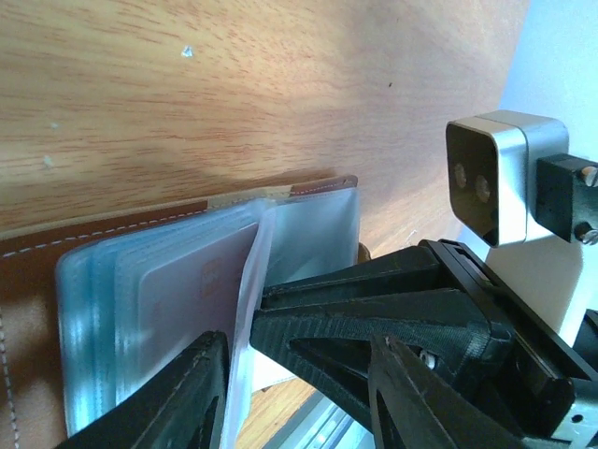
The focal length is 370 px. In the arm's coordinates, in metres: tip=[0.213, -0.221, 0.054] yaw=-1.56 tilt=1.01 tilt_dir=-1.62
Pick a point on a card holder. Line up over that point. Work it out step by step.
Card holder: pixel (32, 413)
Going straight down, the gripper lands at: (200, 300)
Offset right in the image ≈ -0.046 m
Offset up in the image ≈ -0.009 m
Image right, in the arm's axes = (cos(yaw), sin(yaw)) = (cos(-1.56), sin(-1.56)) = (0.011, -1.000)
Image up, in the arm's axes = (-sin(yaw), cos(yaw)) = (1.000, 0.011)
Move = offset right × image right + offset up × image up = -0.046 × (0.011, -1.000) + (-0.009) × (1.000, 0.011) = (-0.010, 0.046) m
Target = tip + move = (0.213, -0.221) + (-0.010, 0.046) = (0.203, -0.175) m
Distance to move = √((-0.010)² + 0.046²) = 0.047 m
Already lined up (within 0.02 m)? 0.047 ≥ 0.02, so no
